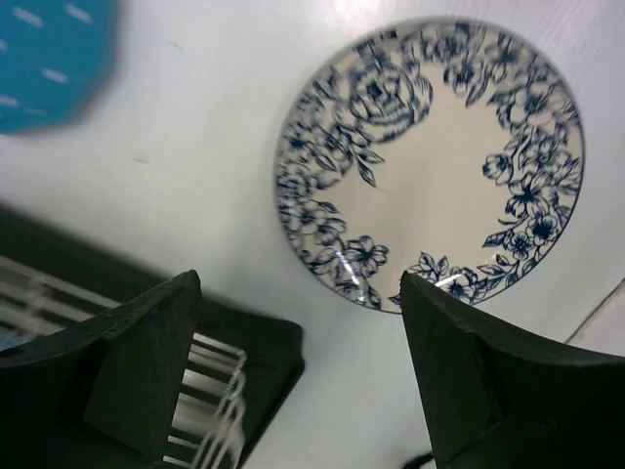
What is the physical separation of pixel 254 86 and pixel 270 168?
0.061 metres

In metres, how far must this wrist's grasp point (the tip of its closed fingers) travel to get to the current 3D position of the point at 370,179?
0.166

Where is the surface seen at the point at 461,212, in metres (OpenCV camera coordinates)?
(0.114, -0.018, 0.300)

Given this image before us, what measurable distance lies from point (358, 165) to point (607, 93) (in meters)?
0.176

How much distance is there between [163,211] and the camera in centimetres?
32.2

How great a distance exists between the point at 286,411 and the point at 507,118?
343 millimetres

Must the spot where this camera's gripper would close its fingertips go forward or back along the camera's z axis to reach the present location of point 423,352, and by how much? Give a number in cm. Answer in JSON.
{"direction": "back", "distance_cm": 2.9}

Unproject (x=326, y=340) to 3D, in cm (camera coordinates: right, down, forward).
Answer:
(1.0, 9.9, 36.1)

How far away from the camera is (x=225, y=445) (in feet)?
1.129

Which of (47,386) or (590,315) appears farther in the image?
(590,315)

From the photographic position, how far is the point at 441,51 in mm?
256

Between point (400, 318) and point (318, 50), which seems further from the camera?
point (400, 318)

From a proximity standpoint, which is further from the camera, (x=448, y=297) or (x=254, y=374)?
(x=254, y=374)

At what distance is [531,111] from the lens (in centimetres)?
26.1

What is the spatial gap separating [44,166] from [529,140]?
38.0 cm

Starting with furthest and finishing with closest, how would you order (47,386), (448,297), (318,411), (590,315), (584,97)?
1. (318,411)
2. (590,315)
3. (584,97)
4. (448,297)
5. (47,386)

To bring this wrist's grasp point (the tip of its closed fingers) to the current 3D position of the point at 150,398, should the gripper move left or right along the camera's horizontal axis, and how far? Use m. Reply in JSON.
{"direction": "left", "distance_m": 0.039}

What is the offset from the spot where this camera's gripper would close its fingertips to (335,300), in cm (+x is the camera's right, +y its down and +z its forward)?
(2.4, 4.0, 19.3)

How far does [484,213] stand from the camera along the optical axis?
0.974 feet

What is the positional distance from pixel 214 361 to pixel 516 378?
27.7cm

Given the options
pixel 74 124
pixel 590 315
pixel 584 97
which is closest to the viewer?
pixel 584 97

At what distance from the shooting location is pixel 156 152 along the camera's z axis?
0.302 m

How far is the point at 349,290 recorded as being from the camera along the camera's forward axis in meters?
0.316

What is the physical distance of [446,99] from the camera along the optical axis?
26.9 cm

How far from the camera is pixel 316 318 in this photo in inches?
13.84

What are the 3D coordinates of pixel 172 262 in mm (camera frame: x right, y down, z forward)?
(-128, 24, 341)

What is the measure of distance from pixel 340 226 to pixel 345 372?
157mm
